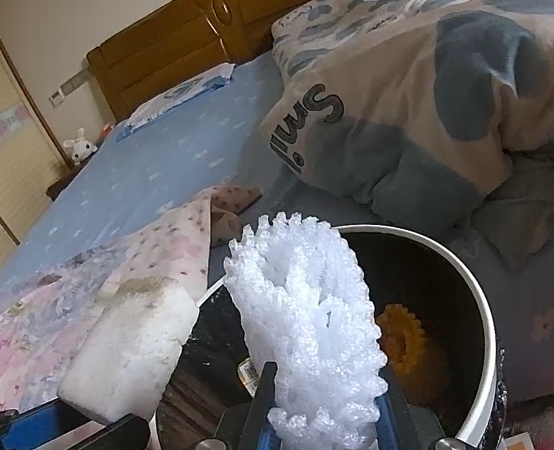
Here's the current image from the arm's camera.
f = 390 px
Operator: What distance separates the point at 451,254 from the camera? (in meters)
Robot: It's 0.204 meters away.
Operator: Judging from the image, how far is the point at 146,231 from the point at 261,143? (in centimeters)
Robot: Approximately 42.3 centimeters.
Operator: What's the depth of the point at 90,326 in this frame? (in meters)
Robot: Its depth is about 0.369 meters.
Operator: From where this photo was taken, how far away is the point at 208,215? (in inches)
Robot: Around 19.1 inches.
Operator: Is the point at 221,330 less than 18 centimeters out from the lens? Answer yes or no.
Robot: No
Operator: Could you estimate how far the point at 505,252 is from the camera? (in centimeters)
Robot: Around 34.9 centimeters.
